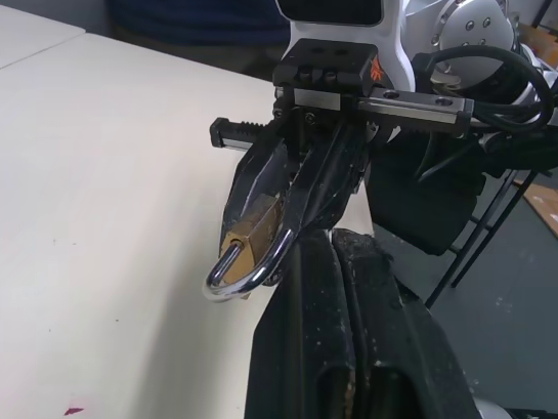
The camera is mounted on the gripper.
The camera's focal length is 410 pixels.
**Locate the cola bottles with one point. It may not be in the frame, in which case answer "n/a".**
n/a

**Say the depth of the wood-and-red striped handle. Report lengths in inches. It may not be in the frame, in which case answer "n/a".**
n/a

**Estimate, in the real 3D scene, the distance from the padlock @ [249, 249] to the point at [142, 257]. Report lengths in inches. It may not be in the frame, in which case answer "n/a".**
6.8

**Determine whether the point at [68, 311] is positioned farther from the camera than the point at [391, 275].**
yes

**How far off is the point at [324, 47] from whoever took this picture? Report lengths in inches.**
6.2

